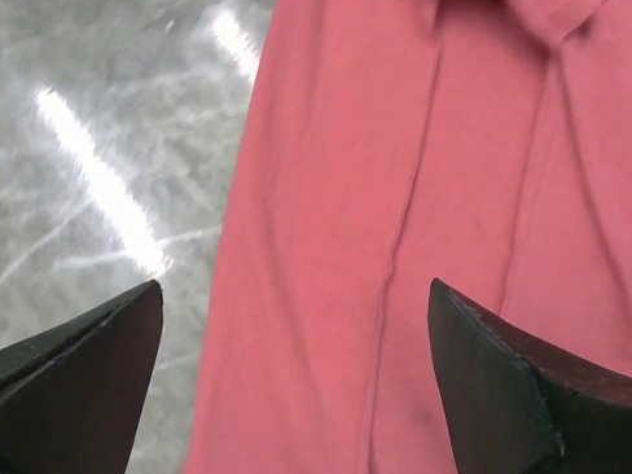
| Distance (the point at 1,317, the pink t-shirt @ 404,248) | 263 mm |
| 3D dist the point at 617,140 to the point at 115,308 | 325 mm |
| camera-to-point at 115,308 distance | 118 mm |
